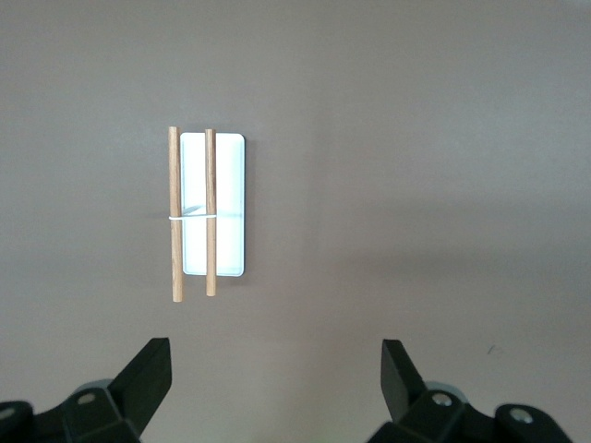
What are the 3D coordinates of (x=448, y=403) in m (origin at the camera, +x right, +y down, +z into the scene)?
(0.043, 0.051, 0.102)

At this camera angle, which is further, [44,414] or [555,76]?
[555,76]

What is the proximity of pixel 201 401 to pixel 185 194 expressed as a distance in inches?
15.13

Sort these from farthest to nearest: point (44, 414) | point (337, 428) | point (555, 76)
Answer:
point (337, 428), point (555, 76), point (44, 414)

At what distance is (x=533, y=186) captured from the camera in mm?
593

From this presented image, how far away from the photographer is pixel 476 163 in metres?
0.590

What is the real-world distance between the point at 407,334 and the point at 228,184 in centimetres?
40.9

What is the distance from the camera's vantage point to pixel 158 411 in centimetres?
66.7

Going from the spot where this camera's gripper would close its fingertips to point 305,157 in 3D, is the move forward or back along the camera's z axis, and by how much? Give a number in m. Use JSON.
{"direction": "forward", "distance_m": 0.430}

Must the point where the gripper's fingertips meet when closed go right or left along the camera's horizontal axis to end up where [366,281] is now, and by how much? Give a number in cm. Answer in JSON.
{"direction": "right", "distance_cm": 12.8}

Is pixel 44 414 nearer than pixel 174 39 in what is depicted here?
Yes

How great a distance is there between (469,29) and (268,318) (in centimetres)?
58.1

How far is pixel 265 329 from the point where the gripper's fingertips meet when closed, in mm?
493

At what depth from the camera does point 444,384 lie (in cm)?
62.0

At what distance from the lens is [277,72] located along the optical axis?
0.575 m

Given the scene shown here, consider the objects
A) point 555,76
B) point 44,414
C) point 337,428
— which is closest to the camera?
point 44,414

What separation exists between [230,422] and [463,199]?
0.581 metres

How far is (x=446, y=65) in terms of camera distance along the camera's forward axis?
1.866 feet

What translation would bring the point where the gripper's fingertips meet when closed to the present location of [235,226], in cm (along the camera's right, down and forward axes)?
(-9.6, -6.0, 44.5)

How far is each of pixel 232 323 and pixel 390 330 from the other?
28.1 centimetres

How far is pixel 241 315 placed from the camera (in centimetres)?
63.6

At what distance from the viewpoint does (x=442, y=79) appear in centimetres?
57.2

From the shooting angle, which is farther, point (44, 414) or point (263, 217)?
point (263, 217)

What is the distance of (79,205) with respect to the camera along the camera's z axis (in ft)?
2.016

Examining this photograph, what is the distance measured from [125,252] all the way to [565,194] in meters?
0.758

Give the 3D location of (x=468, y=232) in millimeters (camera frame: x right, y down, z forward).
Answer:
(290, 11, 606)

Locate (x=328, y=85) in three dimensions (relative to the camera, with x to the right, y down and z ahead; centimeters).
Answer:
(4.8, -22.7, 57.7)
